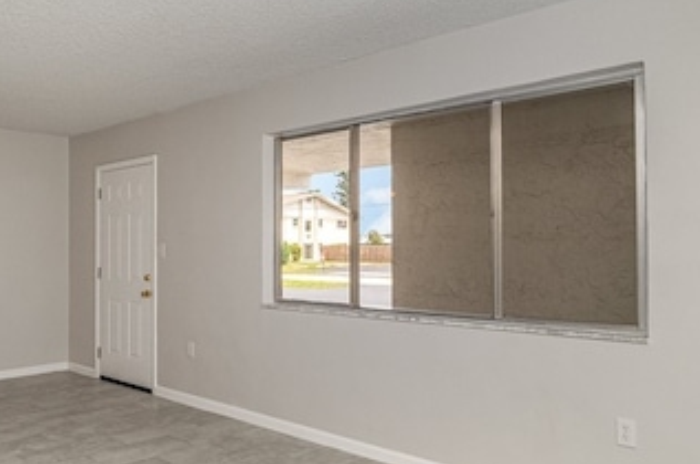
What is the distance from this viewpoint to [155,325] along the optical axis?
5.42 m

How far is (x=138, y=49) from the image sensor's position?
371 cm

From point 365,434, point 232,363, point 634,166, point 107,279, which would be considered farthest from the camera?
point 107,279

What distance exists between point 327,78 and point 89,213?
131 inches

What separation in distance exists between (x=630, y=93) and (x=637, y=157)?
1.11 ft

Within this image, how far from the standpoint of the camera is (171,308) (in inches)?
208

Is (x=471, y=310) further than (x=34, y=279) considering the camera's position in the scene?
No

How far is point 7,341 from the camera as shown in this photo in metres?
5.99

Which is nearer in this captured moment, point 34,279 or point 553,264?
point 553,264

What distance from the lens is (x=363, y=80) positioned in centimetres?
404

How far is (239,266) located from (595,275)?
2.54 meters

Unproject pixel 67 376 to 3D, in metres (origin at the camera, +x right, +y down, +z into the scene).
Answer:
(-2.88, 1.47, 6.06)

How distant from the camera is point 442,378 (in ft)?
11.8

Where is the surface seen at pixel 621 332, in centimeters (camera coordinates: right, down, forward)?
(126, 47, 305)

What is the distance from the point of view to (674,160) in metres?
2.92

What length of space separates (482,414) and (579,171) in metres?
1.38

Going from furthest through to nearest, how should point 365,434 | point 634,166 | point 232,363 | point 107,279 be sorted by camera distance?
point 107,279 > point 232,363 > point 365,434 > point 634,166

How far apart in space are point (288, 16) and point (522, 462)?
2.61 metres

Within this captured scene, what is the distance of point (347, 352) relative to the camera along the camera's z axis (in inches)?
160

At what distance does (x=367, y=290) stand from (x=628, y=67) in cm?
196

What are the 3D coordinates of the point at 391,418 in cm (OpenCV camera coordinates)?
(24, 113, 380)

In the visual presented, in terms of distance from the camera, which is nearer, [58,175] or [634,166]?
[634,166]

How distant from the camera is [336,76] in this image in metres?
4.18
